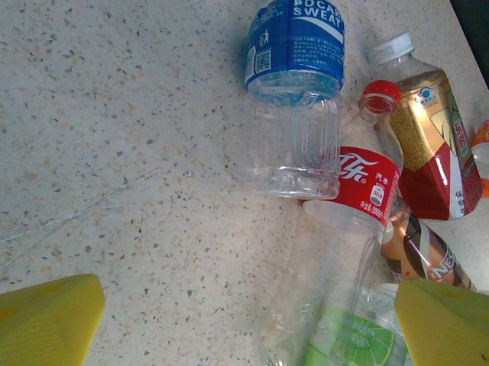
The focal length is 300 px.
Query: If this picture were rotated 90 degrees clockwise, which of the brown bottle at x=415, y=252 or the blue-labelled bottle at x=294, y=75 would be further left?
Result: the brown bottle
Query: Turn the picture upside down. Is the brown bottle at x=415, y=252 now to the right or left of the blue-labelled bottle at x=294, y=75?
Result: left
Query: Suppose the left side of the image were blacked out. Would the brown bottle at x=415, y=252 be hidden?
Result: no
